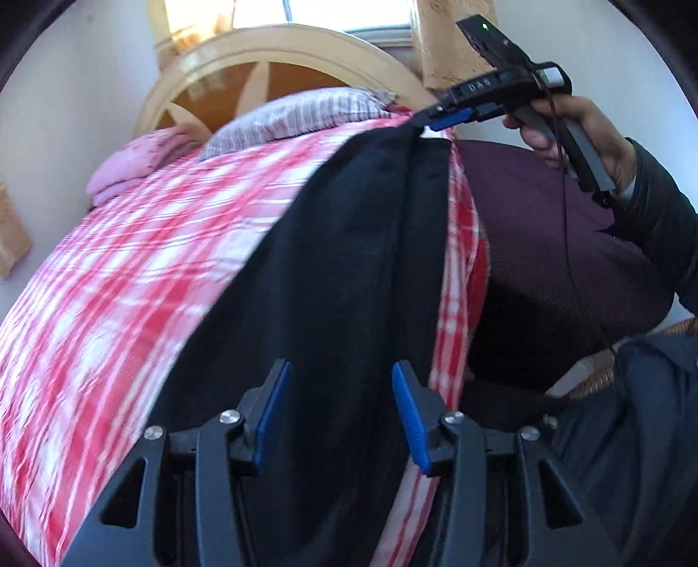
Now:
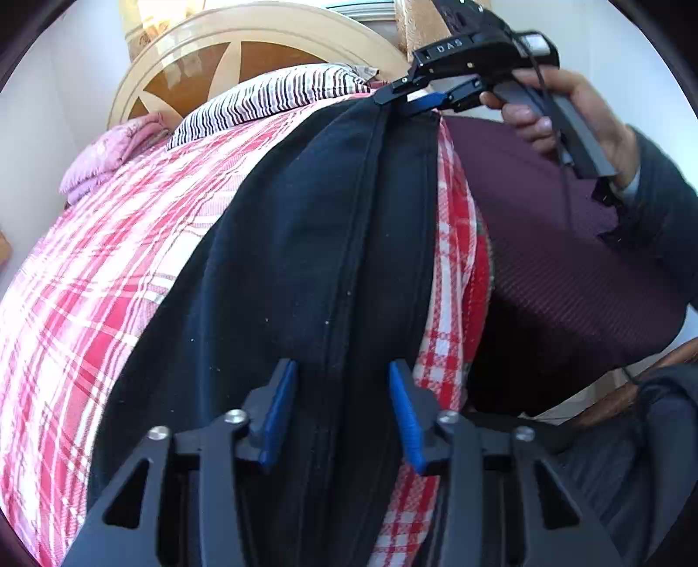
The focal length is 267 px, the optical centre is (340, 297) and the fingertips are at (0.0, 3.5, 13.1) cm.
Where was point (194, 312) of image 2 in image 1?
[263, 287]
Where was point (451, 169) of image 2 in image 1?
[459, 187]
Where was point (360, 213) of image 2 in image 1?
[393, 220]
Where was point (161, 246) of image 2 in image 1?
[220, 240]
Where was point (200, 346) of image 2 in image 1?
[270, 313]
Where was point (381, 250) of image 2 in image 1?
[408, 246]
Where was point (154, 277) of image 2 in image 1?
[217, 262]
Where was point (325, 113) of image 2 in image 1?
[360, 138]
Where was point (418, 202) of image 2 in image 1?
[434, 211]
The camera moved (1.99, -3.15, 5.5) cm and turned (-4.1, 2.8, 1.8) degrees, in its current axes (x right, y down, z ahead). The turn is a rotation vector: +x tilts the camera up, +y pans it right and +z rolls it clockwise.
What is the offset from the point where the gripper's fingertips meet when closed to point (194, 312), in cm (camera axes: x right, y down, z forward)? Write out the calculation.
In image 1: (263, 287)
Lens distortion: too large to triangulate
Depth: about 14.4 cm
Right of the camera: about -8.9 cm
Down from the camera: about 0.9 cm
Offset = (right, down, depth) - fingertips = (-8.9, 0.9, 14.4) - (0.0, 3.5, 13.1) = (-8.9, -2.6, 1.3) cm
Is that point where the fingertips would close? no
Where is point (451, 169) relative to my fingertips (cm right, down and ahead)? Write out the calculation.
In image 1: (459, 187)
Lens distortion: too large to triangulate
Depth: about 19.4 cm
Right of the camera: about 9.4 cm
Down from the camera: about -10.9 cm
Offset = (right, down, depth) - fingertips = (9.4, -10.9, 19.4) - (0.0, 3.5, 13.1) = (9.4, -14.4, 6.3) cm
Is that point where the fingertips would close? no
